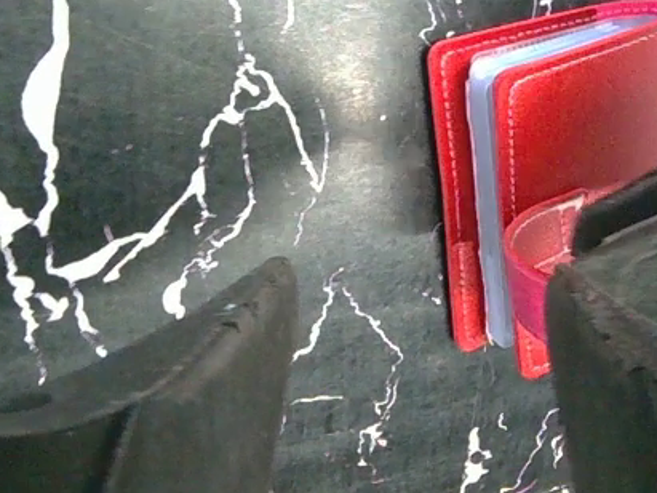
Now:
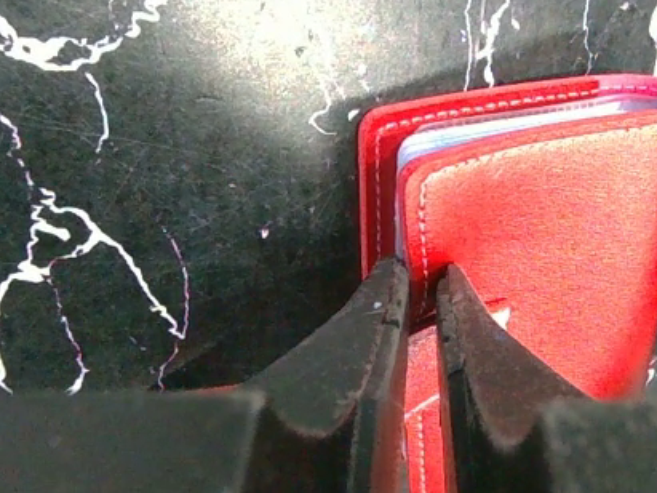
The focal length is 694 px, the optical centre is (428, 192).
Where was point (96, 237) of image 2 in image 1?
[274, 97]
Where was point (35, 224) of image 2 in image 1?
[238, 80]
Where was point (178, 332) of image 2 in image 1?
[316, 185]
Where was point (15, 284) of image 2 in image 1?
[220, 122]
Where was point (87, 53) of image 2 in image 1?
out of view
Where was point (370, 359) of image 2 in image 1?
on the gripper
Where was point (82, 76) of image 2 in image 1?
out of view
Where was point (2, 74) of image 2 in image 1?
out of view
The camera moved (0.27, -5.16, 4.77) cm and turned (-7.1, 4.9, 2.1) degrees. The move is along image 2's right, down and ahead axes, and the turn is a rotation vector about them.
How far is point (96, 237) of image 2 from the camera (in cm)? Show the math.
Same point in image 1: (274, 97)
Lens distortion: small
Without the rotation = (274, 97) rotated by (7.1, -4.9, -2.1) degrees = (200, 11)
Parallax in y = 11 - 237 = -226 px
Pixels from centre = 11 - 192 = -181 px
Depth = (focal length * move down - pixels from centre * move ahead) / parallax = (694 * (-5.16) - (-181) * 4.77) / (-226) = (-3581.04 - (-863.37)) / (-226) = -2717.67 / (-226) = 12.0 cm
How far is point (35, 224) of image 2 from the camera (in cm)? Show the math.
Same point in image 1: (238, 80)
Lens distortion: small
Without the rotation = (238, 80) rotated by (7.1, -4.9, -2.1) degrees = (160, -6)
Parallax in y = -6 - 224 = -230 px
Pixels from centre = -6 - 192 = -198 px
Depth = (focal length * move down - pixels from centre * move ahead) / parallax = (694 * (-5.16) - (-198) * 4.77) / (-230) = (-3581.04 - (-944.46)) / (-230) = -2636.58 / (-230) = 11.5 cm
